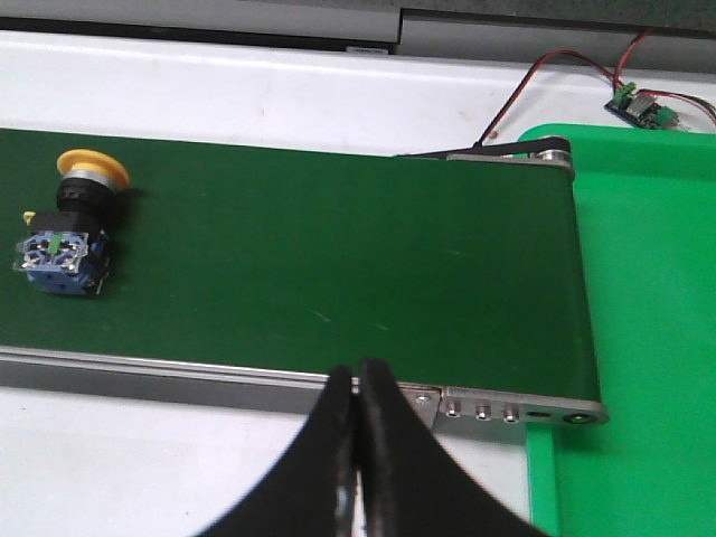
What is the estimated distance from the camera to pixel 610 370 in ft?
1.11

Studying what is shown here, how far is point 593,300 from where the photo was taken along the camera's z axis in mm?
366

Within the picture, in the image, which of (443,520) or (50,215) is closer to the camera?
(443,520)

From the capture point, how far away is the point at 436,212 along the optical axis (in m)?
0.33

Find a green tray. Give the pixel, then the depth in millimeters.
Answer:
[649, 337], 351 millimeters

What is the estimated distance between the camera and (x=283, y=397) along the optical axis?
30.6cm

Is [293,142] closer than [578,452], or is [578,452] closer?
[578,452]

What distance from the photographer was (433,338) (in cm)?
28.4

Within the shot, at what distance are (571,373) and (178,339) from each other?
0.20 m

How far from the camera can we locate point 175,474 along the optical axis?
0.31 meters

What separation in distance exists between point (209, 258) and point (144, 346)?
58 millimetres

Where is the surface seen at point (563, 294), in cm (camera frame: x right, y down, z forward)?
(11.2, 2.1, 29.6)

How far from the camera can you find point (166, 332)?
0.29m

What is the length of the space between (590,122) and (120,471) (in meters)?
0.43

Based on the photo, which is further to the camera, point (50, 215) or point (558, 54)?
point (558, 54)

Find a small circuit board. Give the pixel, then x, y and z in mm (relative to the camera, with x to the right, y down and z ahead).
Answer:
[640, 106], at (233, -121, 453)

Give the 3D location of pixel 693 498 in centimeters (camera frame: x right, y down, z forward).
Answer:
(18.3, 13.1, 30.0)

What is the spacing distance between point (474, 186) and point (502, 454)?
15.8cm

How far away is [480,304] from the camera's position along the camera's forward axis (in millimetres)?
294
